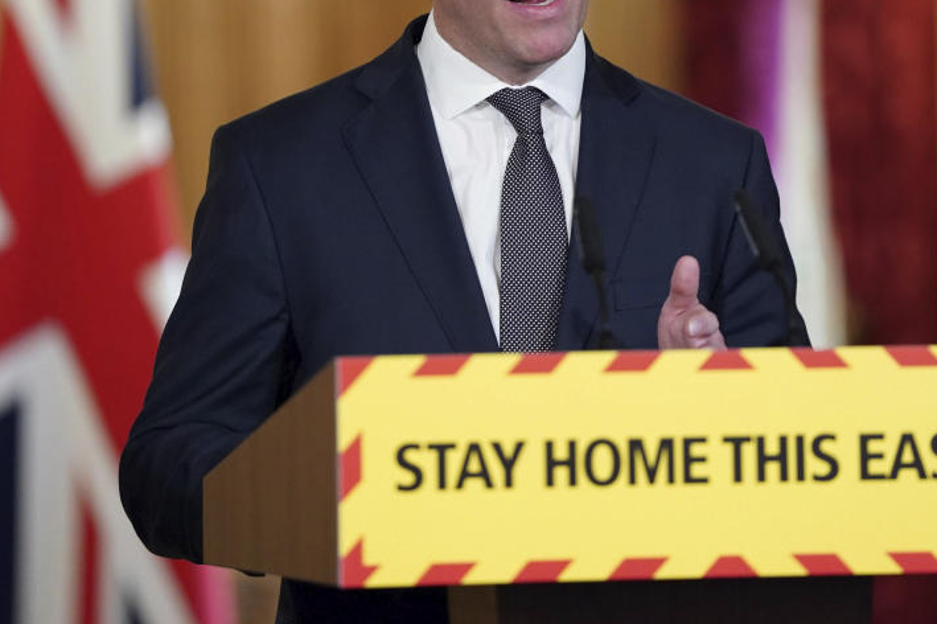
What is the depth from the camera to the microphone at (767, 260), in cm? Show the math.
Edge pixels: (743, 191), (799, 346)
Real span across the line of sight ≈ 11.0 cm
Span in the image = sqrt((799 - 743)^2 + (346 - 191)^2) = 165 px
Focal length ≈ 6400 px
Depth = focal length * real span / span in the image = 6400 * 11.0 / 165 = 426.7 cm
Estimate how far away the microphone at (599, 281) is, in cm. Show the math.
Edge pixels: (583, 195), (606, 349)
Real span across the line of sight ≈ 10.4 cm
Span in the image = sqrt((606 - 583)^2 + (349 - 195)^2) = 156 px
Depth = focal length * real span / span in the image = 6400 * 10.4 / 156 = 426.7 cm
